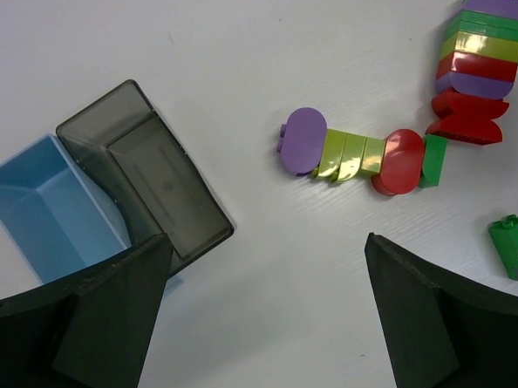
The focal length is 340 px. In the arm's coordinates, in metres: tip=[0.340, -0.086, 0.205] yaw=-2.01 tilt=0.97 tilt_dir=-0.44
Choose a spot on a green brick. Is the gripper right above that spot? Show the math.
Green brick: at (485, 19)
Going straight down, the gripper lands at: (275, 237)
Error right in the picture: about 0.201 m
Error up in the picture: about 0.204 m
Picture right, in the arm's axes = (cos(yaw), sin(yaw)) = (cos(-2.01), sin(-2.01)) = (-0.425, -0.905)
Picture up, in the arm's axes = (-sin(yaw), cos(yaw)) = (0.905, -0.425)
Move = error right * picture right + error up * picture up = 0.201 * (-0.425, -0.905) + 0.204 * (0.905, -0.425) = (0.099, -0.269) m
Goal = tip + move = (0.340, -0.086) + (0.099, -0.269) = (0.439, -0.355) m
Length of the move = sqrt(0.099^2 + (-0.269)^2) = 0.287 m
Lined up (within 0.02 m)? 0.287 >= 0.02, so no
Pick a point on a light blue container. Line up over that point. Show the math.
Light blue container: at (66, 227)
Going straight down, the gripper lands at: (275, 237)
Error right in the picture: about -0.209 m
Error up in the picture: about 0.011 m
Picture right, in the arm's axes = (cos(yaw), sin(yaw)) = (cos(-2.01), sin(-2.01)) = (-0.425, -0.905)
Picture up, in the arm's axes = (-sin(yaw), cos(yaw)) = (0.905, -0.425)
Move = error right * picture right + error up * picture up = -0.209 * (-0.425, -0.905) + 0.011 * (0.905, -0.425) = (0.099, 0.184) m
Goal = tip + move = (0.340, -0.086) + (0.099, 0.184) = (0.439, 0.098) m
Length of the move = sqrt(0.099^2 + 0.184^2) = 0.209 m
Lined up before the move (within 0.02 m)? 0.209 >= 0.02, so no
